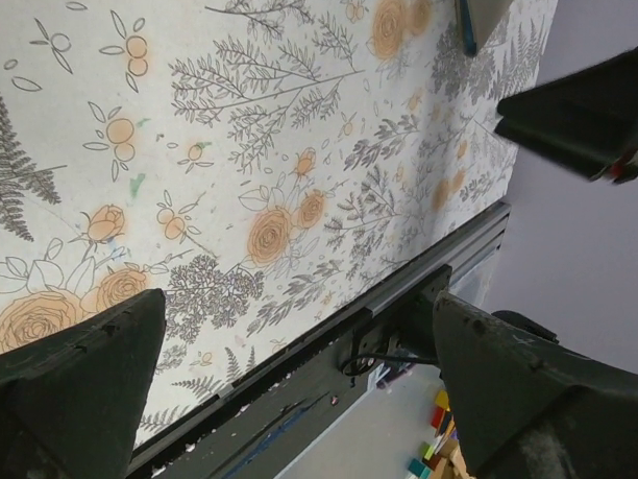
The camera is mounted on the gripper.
The surface at [394, 303] appears at a camera distance of 49.1 centimeters.
From where the picture was taken, the surface at [286, 65] is about 26.0 centimeters away.
Between the surface at [317, 304] and the surface at [333, 98], the object deeper in the scene is the surface at [317, 304].
Between the surface at [634, 382] and the surface at [274, 157], the one lying at greater depth is the surface at [274, 157].
Along the camera's viewing axis, the surface at [547, 433] is 7.9 centimeters out.
The surface at [634, 382] lies at a distance from the surface at [547, 433] of about 1.7 centimeters.
